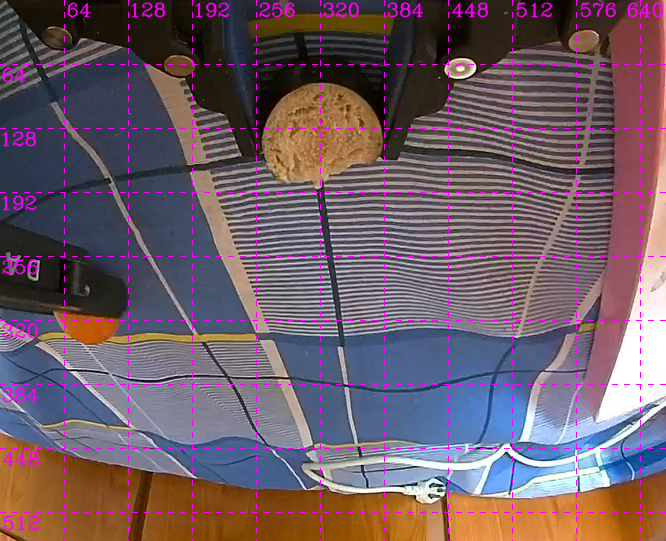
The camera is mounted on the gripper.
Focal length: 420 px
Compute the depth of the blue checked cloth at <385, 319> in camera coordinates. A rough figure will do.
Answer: The range from the camera to the blue checked cloth at <385, 319> is 201 millimeters.
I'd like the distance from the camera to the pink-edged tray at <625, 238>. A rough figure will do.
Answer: From where the picture was taken, the pink-edged tray at <625, 238> is about 128 millimeters away.
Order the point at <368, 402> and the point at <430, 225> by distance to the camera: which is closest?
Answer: Of the point at <368, 402> and the point at <430, 225>, the camera is closer to the point at <430, 225>.
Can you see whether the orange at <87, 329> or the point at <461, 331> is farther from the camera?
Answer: Of the pair the orange at <87, 329> and the point at <461, 331>, the one farther out is the point at <461, 331>.
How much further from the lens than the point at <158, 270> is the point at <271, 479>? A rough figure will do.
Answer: Seen from the camera, the point at <271, 479> lies further off than the point at <158, 270> by about 236 millimeters.
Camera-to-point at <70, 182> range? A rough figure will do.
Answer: The point at <70, 182> sits 137 millimeters from the camera.
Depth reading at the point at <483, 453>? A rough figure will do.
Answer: By my estimate, the point at <483, 453> is 301 millimeters from the camera.
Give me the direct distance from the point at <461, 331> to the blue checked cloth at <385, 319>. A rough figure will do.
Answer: Measured point to point, the point at <461, 331> and the blue checked cloth at <385, 319> are 42 millimeters apart.
